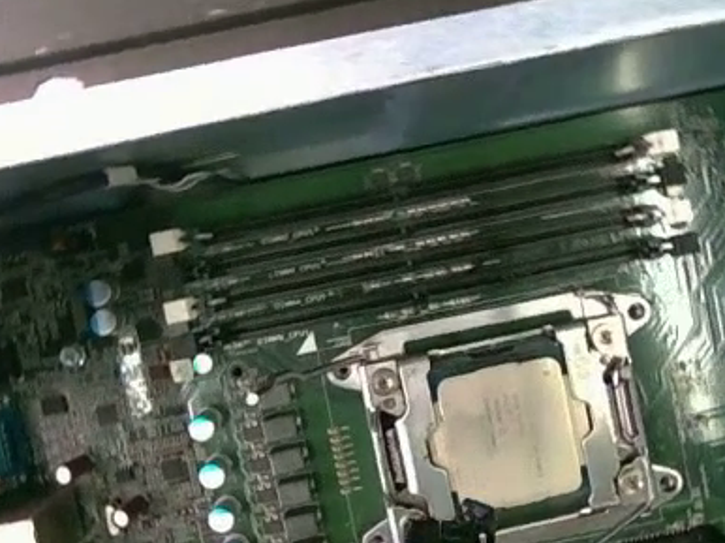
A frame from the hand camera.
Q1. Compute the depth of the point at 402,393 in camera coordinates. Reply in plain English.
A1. The z-distance from the camera to the point at 402,393 is 23.1 cm.

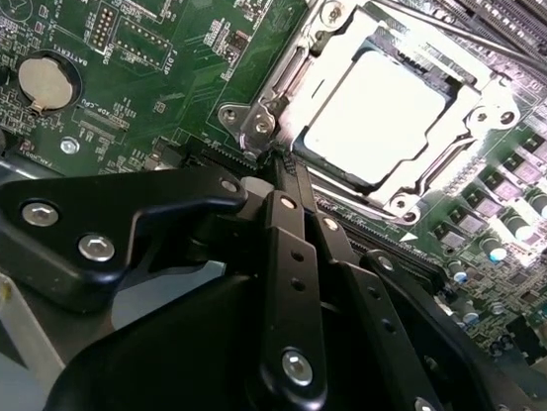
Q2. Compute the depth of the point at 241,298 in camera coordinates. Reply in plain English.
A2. The z-distance from the camera to the point at 241,298 is 8.5 cm.

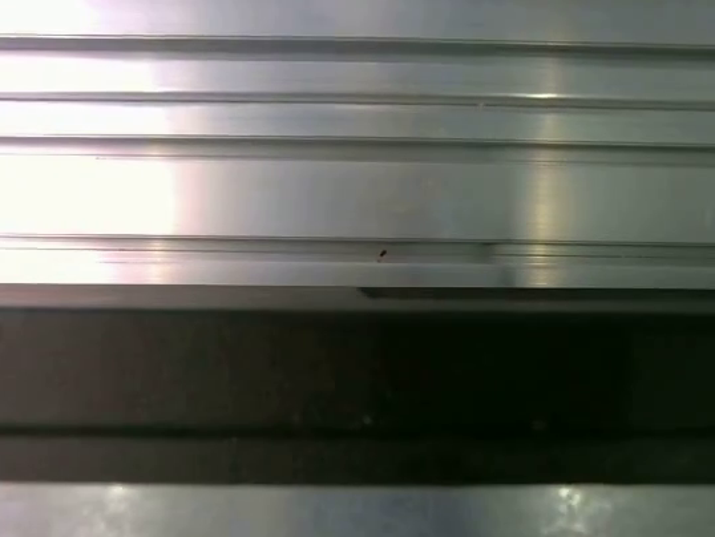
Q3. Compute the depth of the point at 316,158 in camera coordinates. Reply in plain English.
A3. The z-distance from the camera to the point at 316,158 is 21.3 cm.

